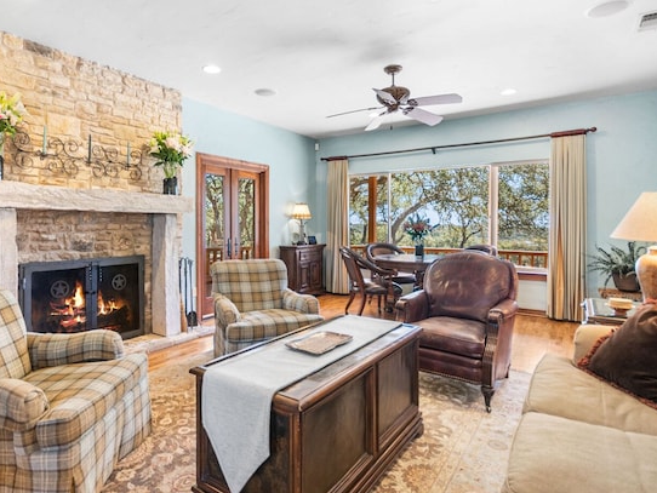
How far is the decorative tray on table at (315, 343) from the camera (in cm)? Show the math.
Opposite edges: (287, 346), (352, 336)
Actual size ≈ 34.4 cm
Size in the image = √((352 - 287)² + (346 - 336)²) = 66 px
Focal length ≈ 390 px
Distance from the camera = focal length × actual size / size in the image = 390 × 34.4 / 66 = 203.3 cm
